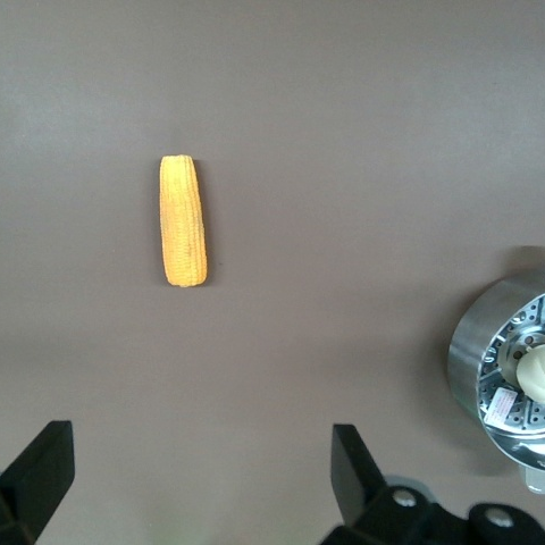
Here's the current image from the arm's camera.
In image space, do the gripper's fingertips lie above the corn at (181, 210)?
No.
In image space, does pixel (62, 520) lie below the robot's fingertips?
Yes.
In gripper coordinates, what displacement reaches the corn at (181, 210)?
4.8 cm left, then 9.2 cm up, then 35.1 cm forward.
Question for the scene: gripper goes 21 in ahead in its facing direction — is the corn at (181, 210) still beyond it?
No.
